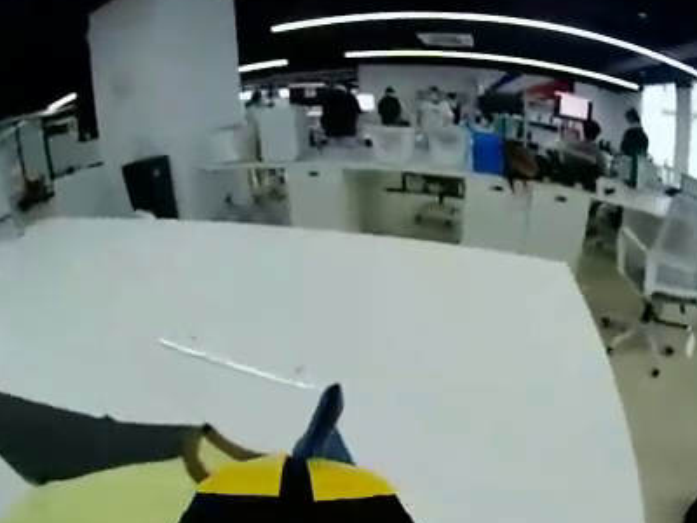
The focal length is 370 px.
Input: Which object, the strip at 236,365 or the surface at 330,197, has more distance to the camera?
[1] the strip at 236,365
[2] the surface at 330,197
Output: 2
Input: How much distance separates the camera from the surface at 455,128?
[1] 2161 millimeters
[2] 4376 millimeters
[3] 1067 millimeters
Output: 1
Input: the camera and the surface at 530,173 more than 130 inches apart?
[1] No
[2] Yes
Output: 1
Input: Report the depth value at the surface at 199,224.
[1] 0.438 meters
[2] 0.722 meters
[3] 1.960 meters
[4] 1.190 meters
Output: 4
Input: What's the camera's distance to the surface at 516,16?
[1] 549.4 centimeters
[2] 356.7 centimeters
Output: 2
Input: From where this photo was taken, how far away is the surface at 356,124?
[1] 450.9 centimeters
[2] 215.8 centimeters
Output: 1
